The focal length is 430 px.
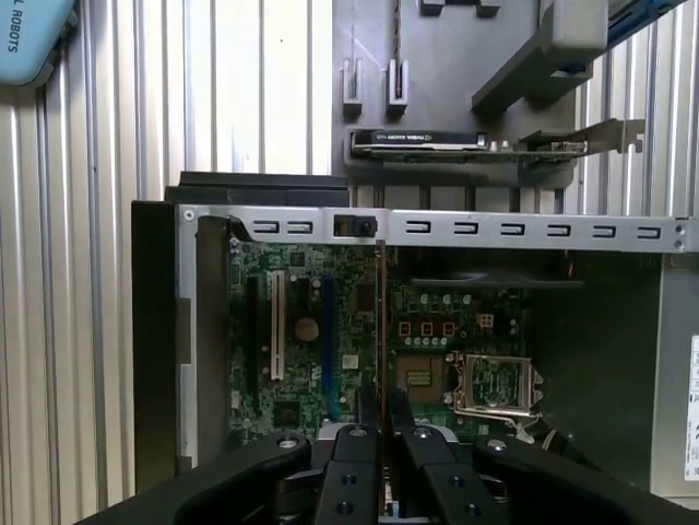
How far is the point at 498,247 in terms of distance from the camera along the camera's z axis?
0.200 meters

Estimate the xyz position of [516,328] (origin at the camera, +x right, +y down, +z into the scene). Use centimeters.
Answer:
(14.0, 5.1, 36.3)

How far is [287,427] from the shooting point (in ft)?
1.188

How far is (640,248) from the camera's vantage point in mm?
202

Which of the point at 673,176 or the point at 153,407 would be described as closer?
the point at 153,407

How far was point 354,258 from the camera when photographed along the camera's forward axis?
35.5 centimetres

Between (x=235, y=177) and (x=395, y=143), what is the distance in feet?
0.373

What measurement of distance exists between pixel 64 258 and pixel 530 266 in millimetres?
357

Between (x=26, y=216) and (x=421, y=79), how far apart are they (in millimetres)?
345

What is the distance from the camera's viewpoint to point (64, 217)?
1.164 feet

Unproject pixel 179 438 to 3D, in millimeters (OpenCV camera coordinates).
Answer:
(-81, 81, 203)

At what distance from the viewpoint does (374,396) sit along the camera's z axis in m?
0.157

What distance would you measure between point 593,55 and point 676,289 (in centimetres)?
13.1

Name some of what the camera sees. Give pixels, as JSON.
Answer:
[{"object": "ram", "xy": [380, 328]}]

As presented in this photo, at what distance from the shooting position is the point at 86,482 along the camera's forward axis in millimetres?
367

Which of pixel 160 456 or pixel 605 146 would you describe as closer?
pixel 160 456

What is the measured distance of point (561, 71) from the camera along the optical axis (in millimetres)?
324

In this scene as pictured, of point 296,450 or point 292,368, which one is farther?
point 292,368
